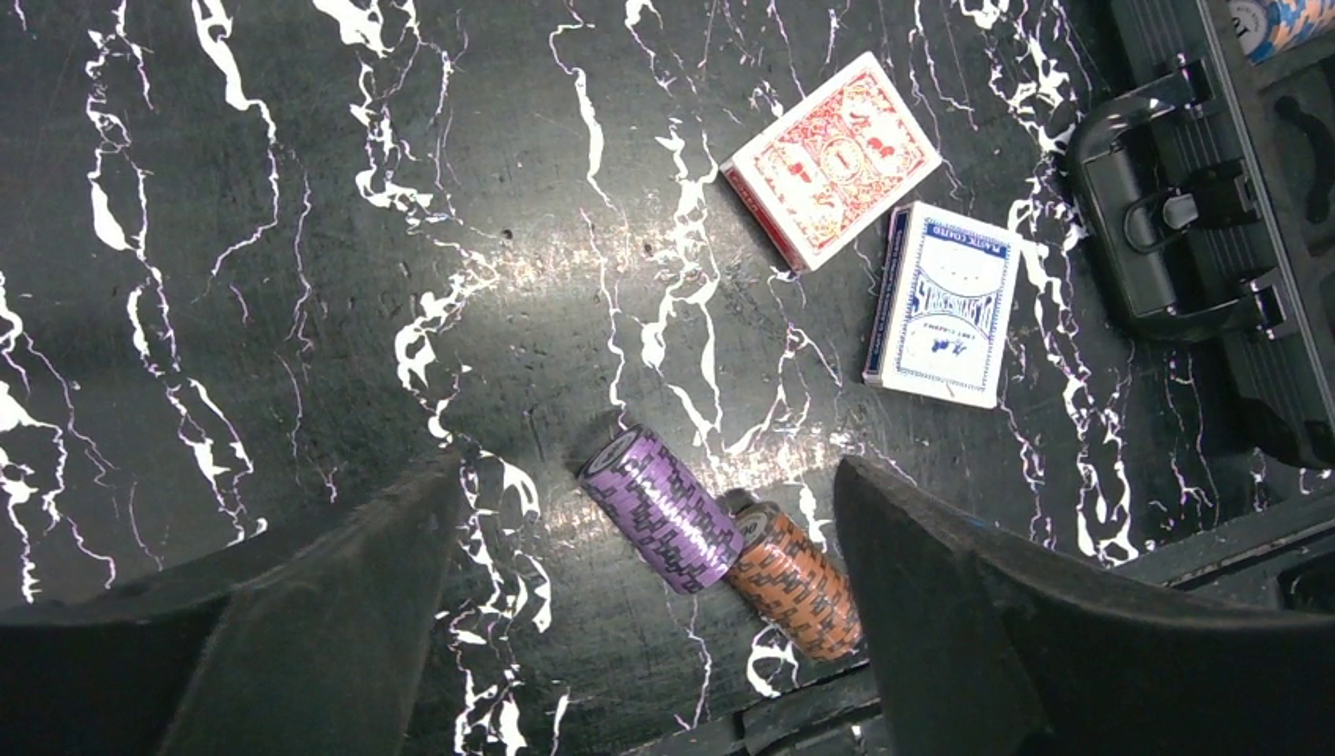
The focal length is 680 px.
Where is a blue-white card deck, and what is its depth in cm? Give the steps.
Position in the image: (953, 255)
Opposite edges: (926, 395), (963, 216)
Size in the image = √((963 - 926)² + (395 - 216)²) = 183 px
Physical size ≈ 9.1 cm
Distance from the camera = focal length × physical size / size in the image = 680 × 9.1 / 183 = 33.8 cm
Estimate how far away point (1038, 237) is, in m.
0.370
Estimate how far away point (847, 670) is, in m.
0.349
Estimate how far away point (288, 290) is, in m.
0.280
